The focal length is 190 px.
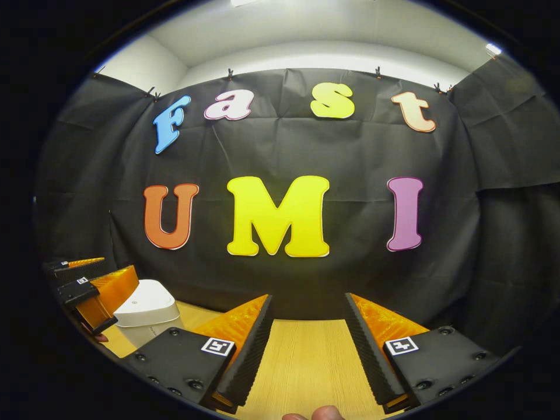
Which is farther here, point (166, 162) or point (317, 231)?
point (166, 162)

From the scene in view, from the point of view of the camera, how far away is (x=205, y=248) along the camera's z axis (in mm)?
674

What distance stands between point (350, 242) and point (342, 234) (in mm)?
45

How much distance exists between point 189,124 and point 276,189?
57.3cm

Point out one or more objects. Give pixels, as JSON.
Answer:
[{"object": "closed white bin", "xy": [146, 303]}]

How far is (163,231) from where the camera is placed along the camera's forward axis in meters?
0.70

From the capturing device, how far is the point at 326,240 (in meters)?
0.61

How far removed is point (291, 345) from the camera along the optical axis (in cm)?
49.7

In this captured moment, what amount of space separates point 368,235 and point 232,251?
493 millimetres

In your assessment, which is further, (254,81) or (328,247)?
(254,81)

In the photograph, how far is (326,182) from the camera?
24.71 inches

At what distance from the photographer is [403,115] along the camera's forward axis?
63.4cm

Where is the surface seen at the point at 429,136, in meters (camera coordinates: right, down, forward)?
(0.668, -0.406, 0.598)

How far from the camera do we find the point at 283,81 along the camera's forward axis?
0.69m

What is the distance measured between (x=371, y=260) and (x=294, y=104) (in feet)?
2.54

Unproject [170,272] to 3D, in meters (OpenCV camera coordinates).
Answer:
(-0.497, 0.294, 0.677)

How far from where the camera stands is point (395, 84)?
2.165ft
